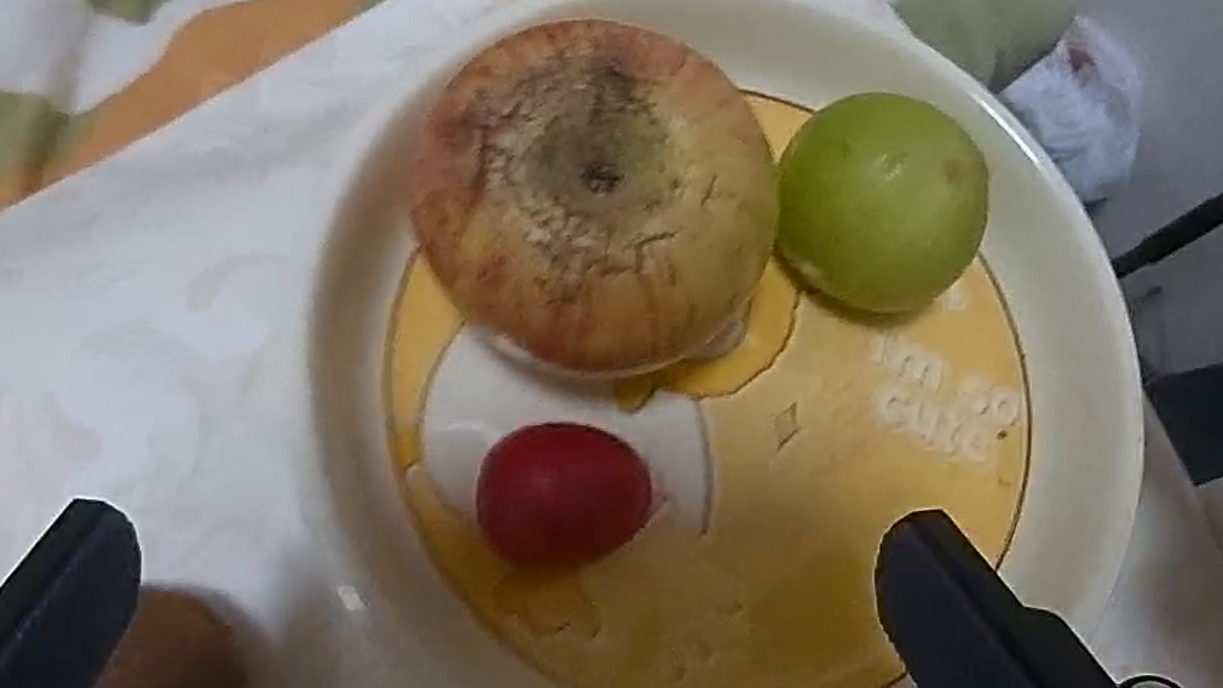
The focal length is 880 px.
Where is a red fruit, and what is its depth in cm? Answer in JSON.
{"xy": [561, 491], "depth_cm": 16.1}
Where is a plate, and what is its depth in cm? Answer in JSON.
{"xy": [625, 678], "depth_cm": 16.8}
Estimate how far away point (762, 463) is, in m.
0.192
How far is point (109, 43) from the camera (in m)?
0.453
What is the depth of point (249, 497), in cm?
18.5
